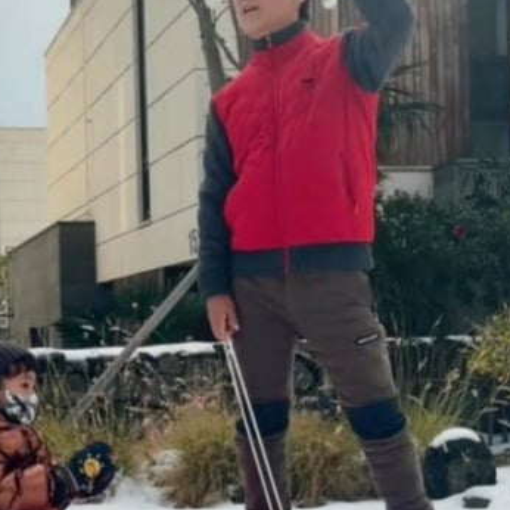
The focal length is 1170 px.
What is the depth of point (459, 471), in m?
4.371
